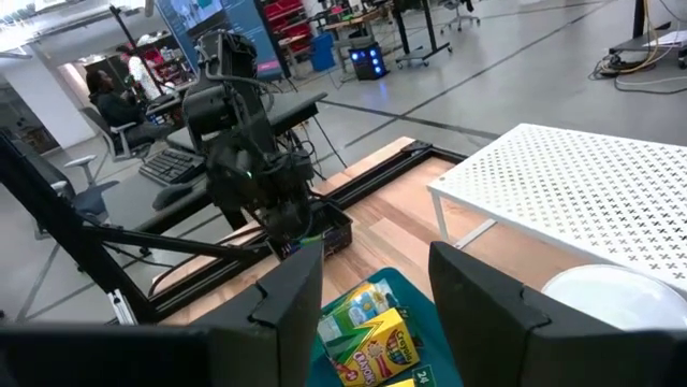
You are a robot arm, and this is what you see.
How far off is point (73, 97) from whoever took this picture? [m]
4.86 m

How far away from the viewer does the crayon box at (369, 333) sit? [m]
0.41 m

